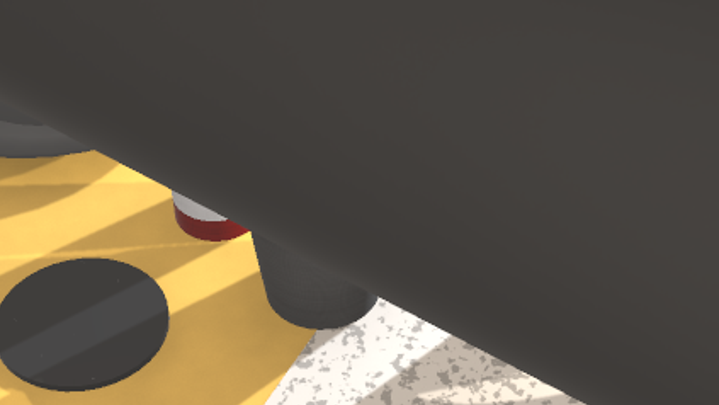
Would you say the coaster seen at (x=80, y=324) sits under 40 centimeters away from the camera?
no
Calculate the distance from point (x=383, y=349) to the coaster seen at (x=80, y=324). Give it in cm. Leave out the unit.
15.0
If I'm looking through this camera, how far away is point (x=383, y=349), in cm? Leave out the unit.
86.7
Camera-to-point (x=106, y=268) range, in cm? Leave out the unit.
90.6
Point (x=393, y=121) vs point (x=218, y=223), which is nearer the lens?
point (x=393, y=121)
